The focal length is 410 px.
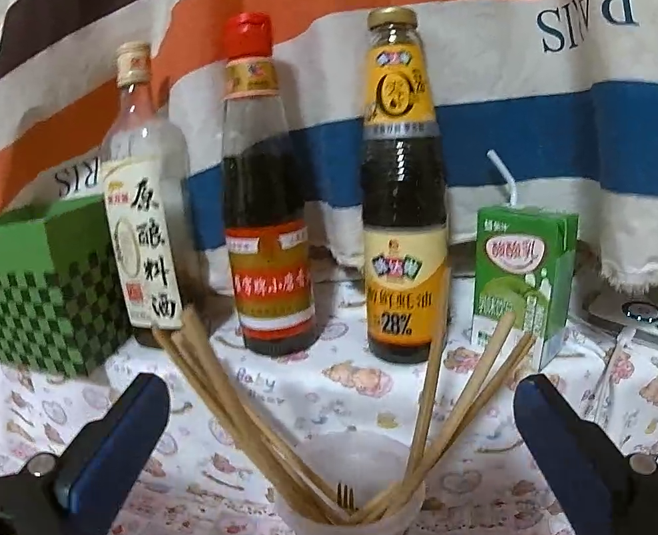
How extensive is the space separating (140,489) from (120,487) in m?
0.347

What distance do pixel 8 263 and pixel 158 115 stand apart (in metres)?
0.176

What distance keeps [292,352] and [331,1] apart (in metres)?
0.261

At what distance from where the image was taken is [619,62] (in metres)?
0.159

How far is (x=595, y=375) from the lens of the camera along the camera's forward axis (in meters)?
0.250

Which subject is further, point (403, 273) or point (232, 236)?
point (232, 236)

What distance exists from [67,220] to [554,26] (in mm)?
397

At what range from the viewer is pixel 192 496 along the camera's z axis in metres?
0.333

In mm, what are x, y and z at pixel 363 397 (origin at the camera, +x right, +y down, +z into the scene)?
(24, 91, 275)

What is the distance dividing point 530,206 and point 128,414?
0.295 m

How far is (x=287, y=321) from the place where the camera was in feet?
0.990

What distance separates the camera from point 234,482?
1.066 feet

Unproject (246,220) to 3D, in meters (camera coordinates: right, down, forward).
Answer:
(-0.058, -0.032, 0.280)

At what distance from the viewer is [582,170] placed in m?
0.252

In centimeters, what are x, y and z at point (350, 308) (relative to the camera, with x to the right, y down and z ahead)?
(2.0, 3.8, 37.3)

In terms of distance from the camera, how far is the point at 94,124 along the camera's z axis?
35.4 cm

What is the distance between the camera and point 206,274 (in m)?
0.343

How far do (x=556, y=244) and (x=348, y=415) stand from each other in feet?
0.609

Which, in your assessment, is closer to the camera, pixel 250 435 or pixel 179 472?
pixel 250 435

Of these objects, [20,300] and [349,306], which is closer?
[20,300]

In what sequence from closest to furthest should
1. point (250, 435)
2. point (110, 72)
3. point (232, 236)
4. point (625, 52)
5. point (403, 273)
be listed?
point (625, 52) < point (250, 435) < point (403, 273) < point (232, 236) < point (110, 72)

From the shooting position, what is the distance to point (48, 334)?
27.8 centimetres

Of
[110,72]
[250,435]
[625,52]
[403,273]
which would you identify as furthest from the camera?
[110,72]
